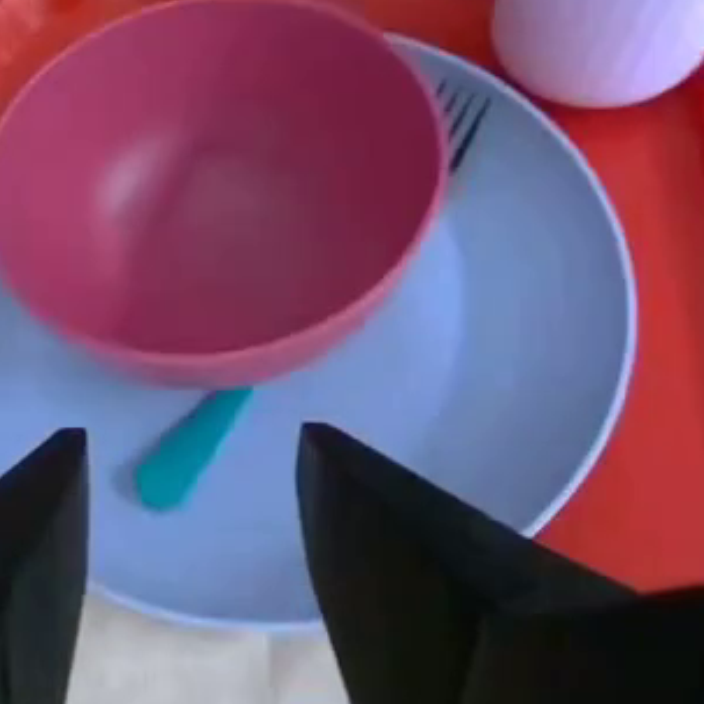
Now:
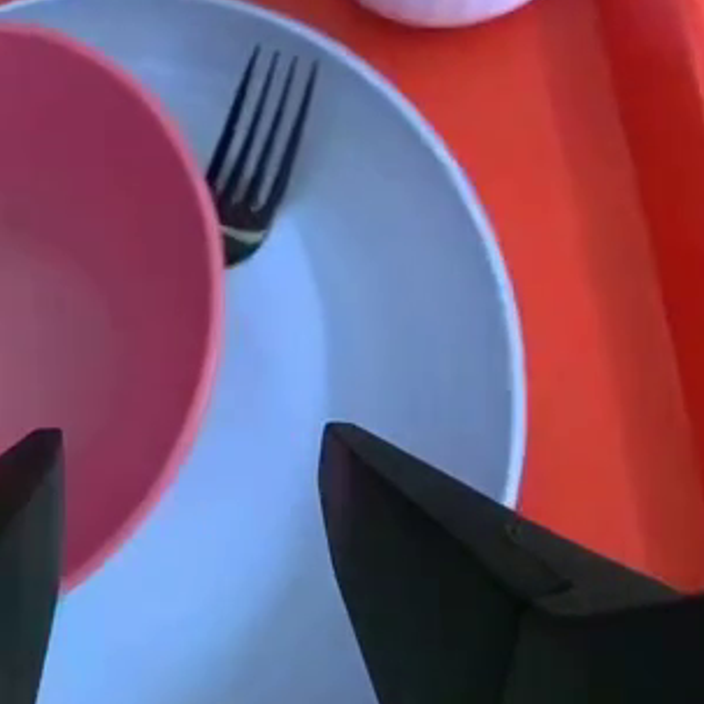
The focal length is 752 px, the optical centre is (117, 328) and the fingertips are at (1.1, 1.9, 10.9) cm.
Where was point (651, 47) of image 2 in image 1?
out of view
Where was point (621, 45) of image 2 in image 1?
out of view
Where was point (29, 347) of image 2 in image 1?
[242, 243]
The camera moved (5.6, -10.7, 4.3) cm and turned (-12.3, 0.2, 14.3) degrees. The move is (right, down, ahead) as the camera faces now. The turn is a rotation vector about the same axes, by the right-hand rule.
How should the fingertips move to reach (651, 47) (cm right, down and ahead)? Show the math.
Same point in image 1: out of view, so can't triangulate
Depth by eye ~ 20.8 cm
Right of the camera ~ 15.0 cm
Down from the camera ~ -7.9 cm
From the fingertips = (right, down, depth) - fingertips = (15.0, -7.9, 20.8) - (1.1, 1.9, 10.9) = (13.9, -9.8, 9.9) cm
Between the fingers? no
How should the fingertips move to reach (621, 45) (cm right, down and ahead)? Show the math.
Same point in image 1: out of view, so can't triangulate
Depth by eye ~ 21.7 cm
Right of the camera ~ 14.7 cm
Down from the camera ~ -8.3 cm
From the fingertips = (right, down, depth) - fingertips = (14.7, -8.3, 21.7) - (1.1, 1.9, 10.9) = (13.6, -10.2, 10.8) cm
Between the fingers? no
